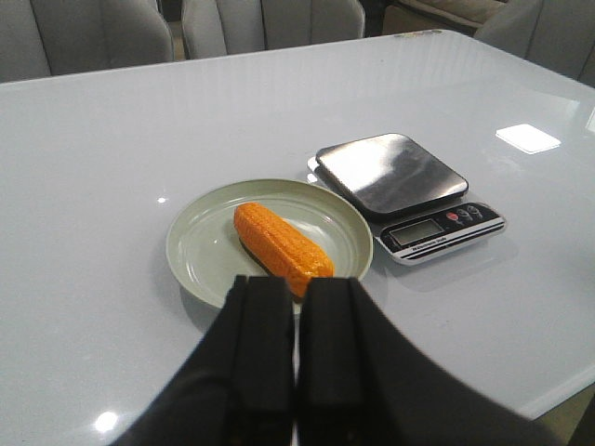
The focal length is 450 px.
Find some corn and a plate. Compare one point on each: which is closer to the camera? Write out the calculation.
Corn: pixel (290, 255), depth ~ 39.6 cm
Plate: pixel (207, 255), depth ~ 44.0 cm
Depths: 39.6 < 44.0
Answer: corn
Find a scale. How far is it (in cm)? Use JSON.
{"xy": [407, 194], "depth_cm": 49.2}
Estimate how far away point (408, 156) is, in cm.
55.5
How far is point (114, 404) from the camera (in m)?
0.33
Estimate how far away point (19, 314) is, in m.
0.39
